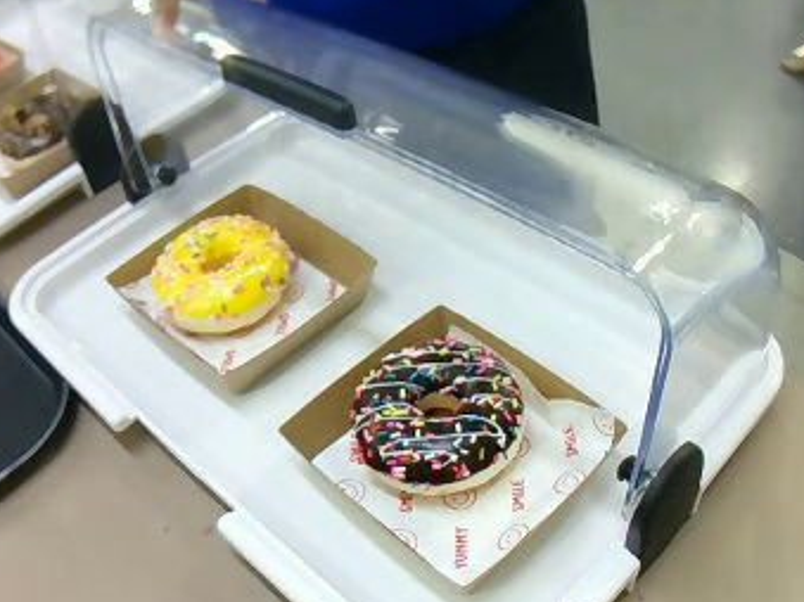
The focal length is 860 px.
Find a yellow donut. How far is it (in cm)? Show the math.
Position in the image: (224, 273)
Endpoints: (168, 309), (280, 238)
Span in pixels = √((280 − 168)² + (309 − 238)²) = 133 px
True span ≈ 8.7 cm
Depth = focal length × true span / span in pixels = 860 × 8.7 / 133 = 56.3 cm
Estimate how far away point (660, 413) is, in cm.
33.8
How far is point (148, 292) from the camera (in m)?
0.584
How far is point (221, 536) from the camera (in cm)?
46.7
